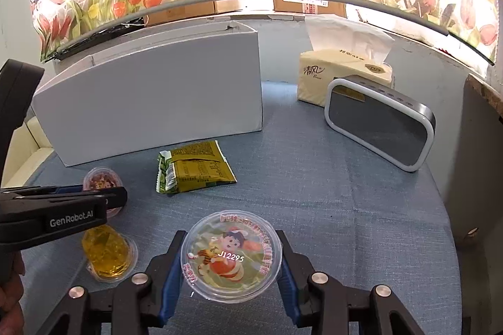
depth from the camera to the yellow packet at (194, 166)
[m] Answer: 0.202 m
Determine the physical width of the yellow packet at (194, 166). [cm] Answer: 6.9 cm
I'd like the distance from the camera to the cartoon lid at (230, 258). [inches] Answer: 3.6 in
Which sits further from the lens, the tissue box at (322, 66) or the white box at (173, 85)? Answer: the tissue box
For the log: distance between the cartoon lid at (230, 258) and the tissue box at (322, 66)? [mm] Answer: 274 mm
